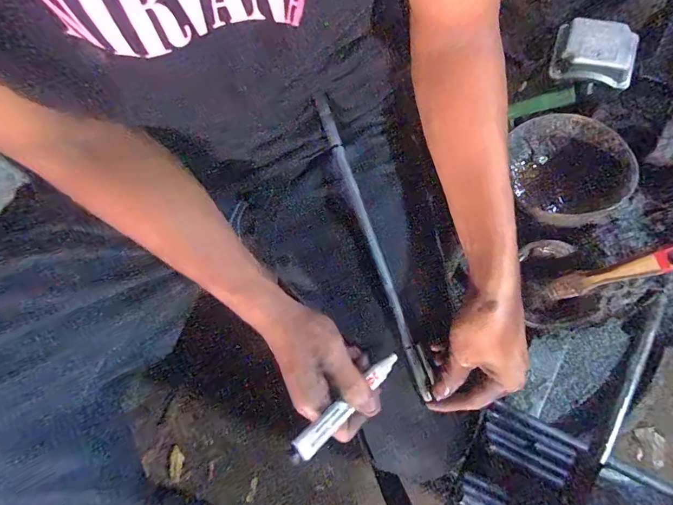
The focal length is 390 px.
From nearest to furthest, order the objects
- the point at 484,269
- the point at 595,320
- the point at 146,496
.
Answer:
the point at 484,269 < the point at 595,320 < the point at 146,496

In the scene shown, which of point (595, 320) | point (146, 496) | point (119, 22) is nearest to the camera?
point (119, 22)

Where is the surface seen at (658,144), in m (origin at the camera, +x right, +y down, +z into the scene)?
(0.316, -0.105, 0.355)

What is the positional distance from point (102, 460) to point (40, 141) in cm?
52.8

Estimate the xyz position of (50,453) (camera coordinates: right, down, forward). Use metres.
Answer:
(-0.374, 0.266, 0.561)

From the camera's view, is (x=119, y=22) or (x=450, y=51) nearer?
(x=119, y=22)

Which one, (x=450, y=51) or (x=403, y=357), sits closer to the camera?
(x=450, y=51)

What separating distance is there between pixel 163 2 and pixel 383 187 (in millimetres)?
231

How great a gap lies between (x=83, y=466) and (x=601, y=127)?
795 millimetres

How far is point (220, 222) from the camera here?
38.4 centimetres

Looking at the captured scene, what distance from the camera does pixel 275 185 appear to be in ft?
1.334

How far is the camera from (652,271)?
291mm

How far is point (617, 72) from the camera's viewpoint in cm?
40.4

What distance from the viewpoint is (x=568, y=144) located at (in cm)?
39.2

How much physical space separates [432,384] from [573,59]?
392 millimetres

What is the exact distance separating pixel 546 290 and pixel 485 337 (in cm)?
11.4

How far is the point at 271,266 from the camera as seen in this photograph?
426 mm

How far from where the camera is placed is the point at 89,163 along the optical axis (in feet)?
1.111

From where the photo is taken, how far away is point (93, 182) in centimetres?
34.6

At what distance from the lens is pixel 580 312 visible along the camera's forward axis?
0.359m

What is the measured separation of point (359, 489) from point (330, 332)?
92.4 cm

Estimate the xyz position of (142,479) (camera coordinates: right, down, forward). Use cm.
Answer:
(-31.4, 37.4, 68.1)

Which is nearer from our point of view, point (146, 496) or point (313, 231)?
point (313, 231)
